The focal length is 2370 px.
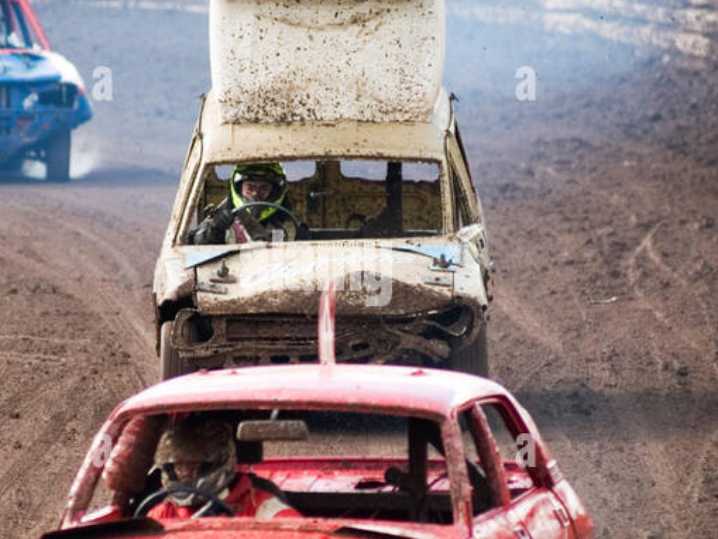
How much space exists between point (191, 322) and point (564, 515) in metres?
3.97

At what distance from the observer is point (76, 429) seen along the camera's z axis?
12.8m

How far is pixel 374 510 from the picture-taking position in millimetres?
8341

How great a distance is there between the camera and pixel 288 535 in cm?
752

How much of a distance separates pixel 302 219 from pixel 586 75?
434 inches

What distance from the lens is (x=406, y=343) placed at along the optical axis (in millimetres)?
11891

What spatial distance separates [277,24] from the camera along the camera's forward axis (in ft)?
46.5

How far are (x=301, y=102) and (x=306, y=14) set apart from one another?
1.71 ft

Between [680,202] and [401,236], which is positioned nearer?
[401,236]

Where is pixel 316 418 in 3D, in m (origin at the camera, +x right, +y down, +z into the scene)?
(-0.22, 0.77, 12.27)

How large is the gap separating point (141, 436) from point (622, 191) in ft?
36.5

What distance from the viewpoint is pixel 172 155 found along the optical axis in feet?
72.6

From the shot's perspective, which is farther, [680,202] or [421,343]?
[680,202]

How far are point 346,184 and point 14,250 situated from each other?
4.95m

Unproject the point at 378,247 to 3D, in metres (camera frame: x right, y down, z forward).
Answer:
(0.10, -0.11, 12.25)

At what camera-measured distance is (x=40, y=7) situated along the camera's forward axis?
27688 mm

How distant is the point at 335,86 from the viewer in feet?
46.3

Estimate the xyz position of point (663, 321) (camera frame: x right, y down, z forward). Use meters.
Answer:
(1.94, 0.33, 15.14)

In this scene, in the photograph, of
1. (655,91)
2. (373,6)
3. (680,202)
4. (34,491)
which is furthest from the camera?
(655,91)

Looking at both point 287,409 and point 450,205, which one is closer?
point 287,409

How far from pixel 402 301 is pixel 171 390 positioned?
12.4 feet

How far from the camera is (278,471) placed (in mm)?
8736

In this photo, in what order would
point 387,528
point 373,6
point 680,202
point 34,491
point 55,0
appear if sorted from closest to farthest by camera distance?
point 387,528 → point 34,491 → point 373,6 → point 680,202 → point 55,0
